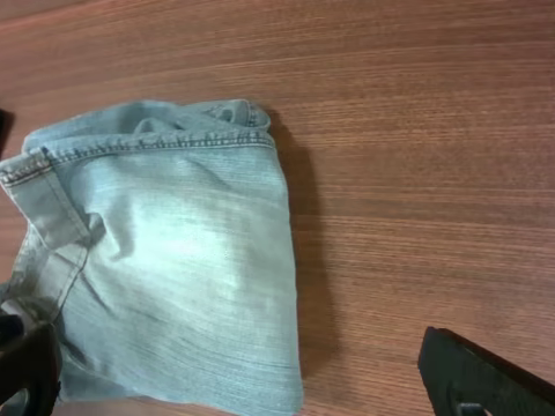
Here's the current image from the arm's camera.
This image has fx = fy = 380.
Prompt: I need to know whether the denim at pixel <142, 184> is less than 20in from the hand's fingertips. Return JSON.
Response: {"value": true}

